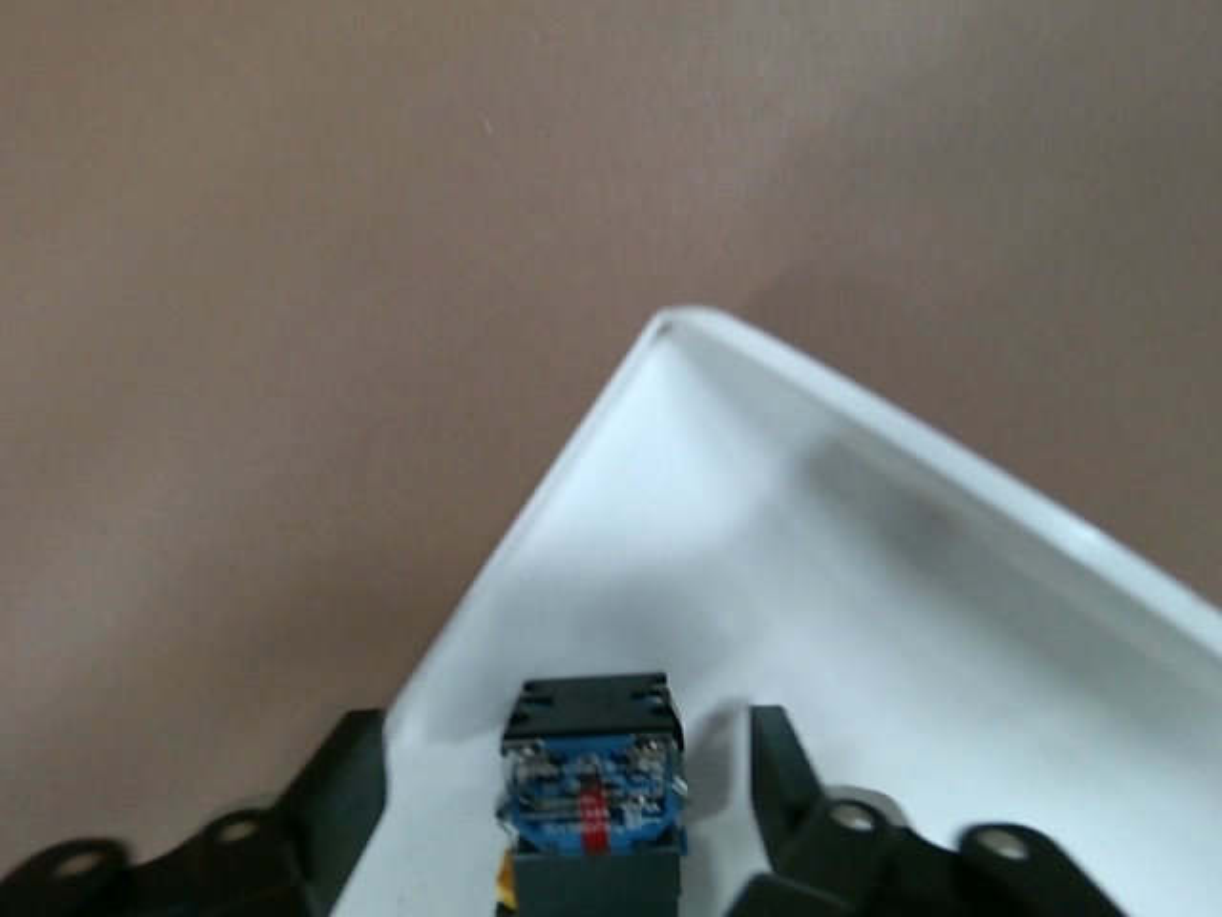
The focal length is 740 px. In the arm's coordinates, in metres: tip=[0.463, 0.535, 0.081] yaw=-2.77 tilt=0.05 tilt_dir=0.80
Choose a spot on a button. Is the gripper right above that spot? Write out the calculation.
Button: pixel (594, 784)
Where the gripper would land: (567, 730)
Error right in the image ≈ 0.007 m
Error up in the image ≈ -0.005 m
Image right, in the arm's axes = (cos(yaw), sin(yaw)) = (cos(-2.77), sin(-2.77)) = (-0.932, -0.363)
Image up, in the arm's axes = (-sin(yaw), cos(yaw)) = (0.363, -0.932)
Move = error right * image right + error up * image up = 0.007 * (-0.932, -0.363) + (-0.005) * (0.363, -0.932) = (-0.008, 0.002) m
Target = tip + move = (0.463, 0.535) + (-0.008, 0.002) = (0.455, 0.537) m
Distance to move = sqrt((-0.008)^2 + 0.002^2) = 0.008 m
Lined up (within 0.02 m)? 0.008 < 0.02, so yes
